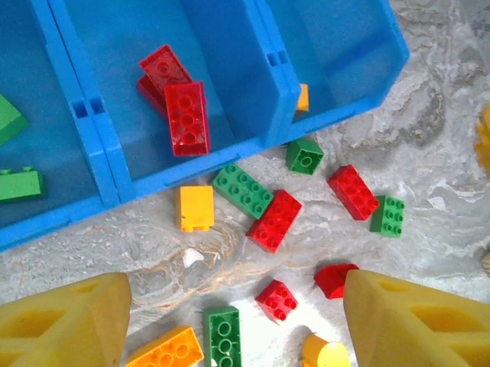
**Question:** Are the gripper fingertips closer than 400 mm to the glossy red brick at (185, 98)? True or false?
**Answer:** true

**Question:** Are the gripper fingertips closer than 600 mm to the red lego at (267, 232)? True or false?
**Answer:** true

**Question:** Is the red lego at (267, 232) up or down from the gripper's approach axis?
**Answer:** down

